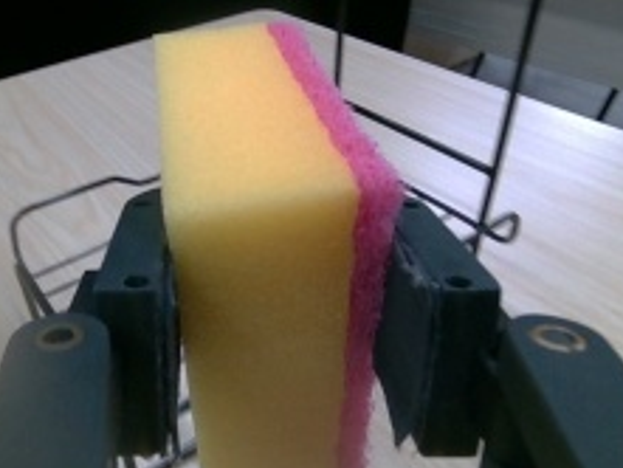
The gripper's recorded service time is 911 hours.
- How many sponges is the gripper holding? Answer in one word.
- One
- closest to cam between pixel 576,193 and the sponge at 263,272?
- The sponge at 263,272
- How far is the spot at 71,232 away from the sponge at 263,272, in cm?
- Roughly 30.8 cm
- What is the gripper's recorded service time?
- 911 hours
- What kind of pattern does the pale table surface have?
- Wood grain
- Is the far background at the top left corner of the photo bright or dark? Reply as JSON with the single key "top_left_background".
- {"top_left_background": "dark"}
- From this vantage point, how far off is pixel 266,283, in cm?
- Roughly 8.4 cm
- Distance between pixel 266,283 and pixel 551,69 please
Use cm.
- Roughly 157.9 cm
